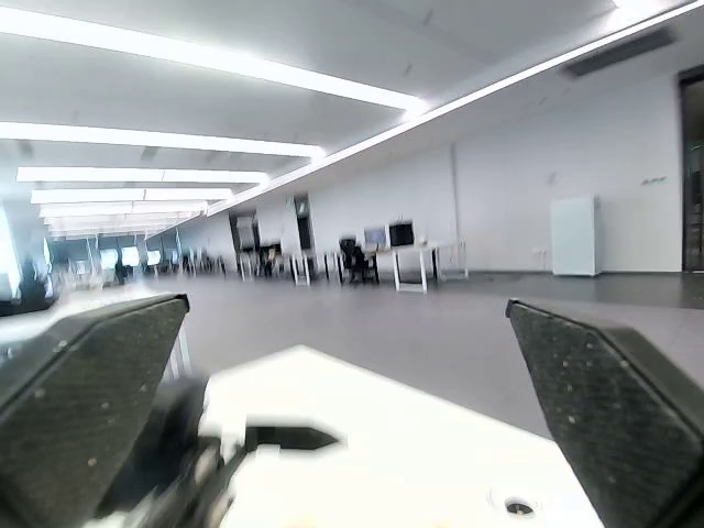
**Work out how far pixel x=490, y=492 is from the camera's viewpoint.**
Approximately 39.6 centimetres.

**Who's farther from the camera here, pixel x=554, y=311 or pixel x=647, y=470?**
Pixel x=554, y=311.

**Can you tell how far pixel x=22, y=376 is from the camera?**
Approximately 6.5 centimetres.

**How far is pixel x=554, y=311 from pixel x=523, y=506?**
Approximately 39.9 centimetres.

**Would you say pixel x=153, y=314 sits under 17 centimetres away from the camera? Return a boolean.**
True

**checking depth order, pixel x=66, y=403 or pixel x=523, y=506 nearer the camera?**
Pixel x=66, y=403.

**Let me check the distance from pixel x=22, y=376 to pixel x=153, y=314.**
Approximately 2.9 centimetres.

